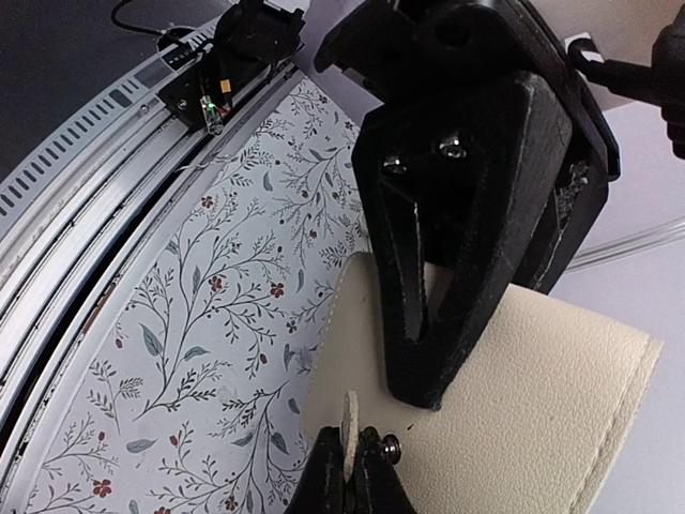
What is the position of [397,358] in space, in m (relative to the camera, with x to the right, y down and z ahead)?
(0.013, 0.026, 0.088)

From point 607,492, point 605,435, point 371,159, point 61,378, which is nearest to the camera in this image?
point 605,435

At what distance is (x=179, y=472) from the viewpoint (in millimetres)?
280

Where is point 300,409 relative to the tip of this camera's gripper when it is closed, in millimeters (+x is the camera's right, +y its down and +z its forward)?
(-52, 125, 298)

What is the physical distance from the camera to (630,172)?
0.548m

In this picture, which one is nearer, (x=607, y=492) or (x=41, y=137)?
(x=41, y=137)

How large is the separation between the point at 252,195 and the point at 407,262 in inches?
14.38

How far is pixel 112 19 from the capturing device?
0.339 m

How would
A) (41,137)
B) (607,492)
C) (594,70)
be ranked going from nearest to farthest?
(594,70) < (41,137) < (607,492)

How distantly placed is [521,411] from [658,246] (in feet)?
2.799

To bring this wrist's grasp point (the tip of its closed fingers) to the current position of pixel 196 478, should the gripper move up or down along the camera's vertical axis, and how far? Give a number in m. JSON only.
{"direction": "down", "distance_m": 0.164}

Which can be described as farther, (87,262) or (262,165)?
(262,165)

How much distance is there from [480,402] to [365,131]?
82mm

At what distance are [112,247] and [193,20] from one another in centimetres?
36.1

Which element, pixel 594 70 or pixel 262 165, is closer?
pixel 594 70

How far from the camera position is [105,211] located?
30.4 centimetres

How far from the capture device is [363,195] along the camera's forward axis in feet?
0.354

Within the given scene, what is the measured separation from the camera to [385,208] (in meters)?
0.101

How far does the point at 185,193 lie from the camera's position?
372 millimetres

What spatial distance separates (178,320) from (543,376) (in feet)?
1.106

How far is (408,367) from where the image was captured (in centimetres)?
8.4

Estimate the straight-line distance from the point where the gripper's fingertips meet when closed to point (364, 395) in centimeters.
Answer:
1.4

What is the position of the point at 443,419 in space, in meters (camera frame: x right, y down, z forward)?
(0.023, 0.038, 0.076)

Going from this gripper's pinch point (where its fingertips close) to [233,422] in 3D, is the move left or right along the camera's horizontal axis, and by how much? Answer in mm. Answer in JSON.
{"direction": "left", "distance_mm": 114}

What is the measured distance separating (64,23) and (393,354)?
0.514 metres

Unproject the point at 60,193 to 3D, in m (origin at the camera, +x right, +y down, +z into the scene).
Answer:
(-0.271, -0.059, 0.273)

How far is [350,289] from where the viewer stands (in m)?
0.121
